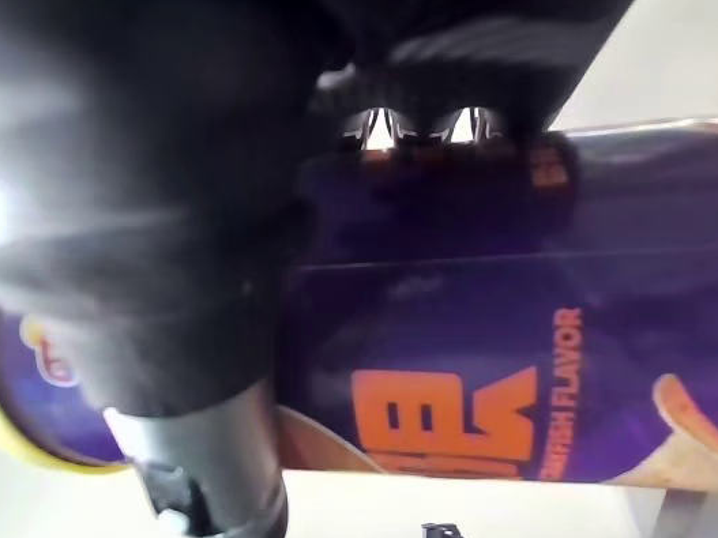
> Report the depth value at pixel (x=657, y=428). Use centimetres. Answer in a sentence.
Pixel (x=657, y=428) appears at a camera distance of 7.7 centimetres.
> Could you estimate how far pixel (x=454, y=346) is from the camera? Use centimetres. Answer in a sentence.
Pixel (x=454, y=346) is at a depth of 7.7 centimetres.
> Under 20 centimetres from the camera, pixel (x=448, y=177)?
Yep
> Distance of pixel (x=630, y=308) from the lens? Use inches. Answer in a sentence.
The distance from the camera to pixel (x=630, y=308) is 2.9 inches.
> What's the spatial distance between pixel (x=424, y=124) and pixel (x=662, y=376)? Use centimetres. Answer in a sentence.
Going straight from pixel (x=424, y=124) to pixel (x=662, y=376) covers 6.4 centimetres.
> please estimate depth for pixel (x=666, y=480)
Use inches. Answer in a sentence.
From where the picture was taken, pixel (x=666, y=480) is about 3.2 inches away.
